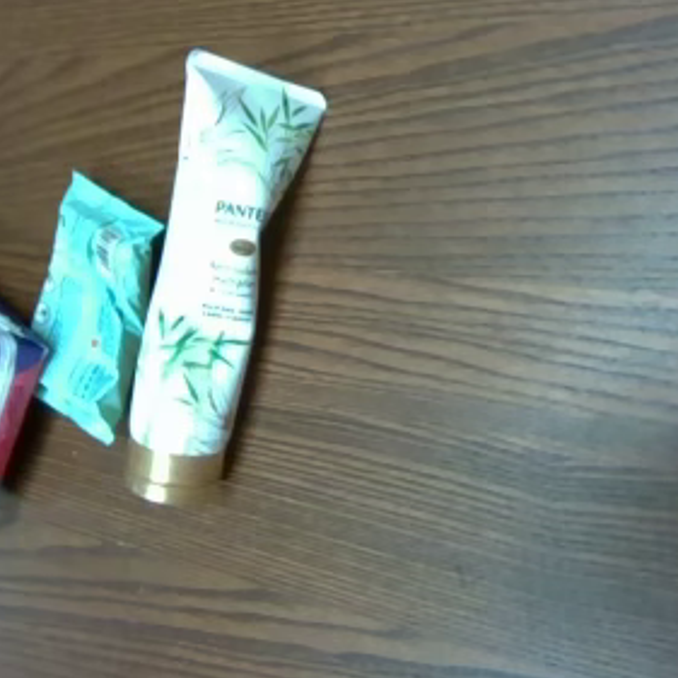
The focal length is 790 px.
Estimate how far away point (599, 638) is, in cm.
32.2
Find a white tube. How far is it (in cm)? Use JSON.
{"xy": [249, 114], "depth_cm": 36.6}
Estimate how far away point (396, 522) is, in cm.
36.6
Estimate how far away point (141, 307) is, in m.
0.410
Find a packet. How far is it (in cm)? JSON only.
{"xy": [88, 319], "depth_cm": 42.5}
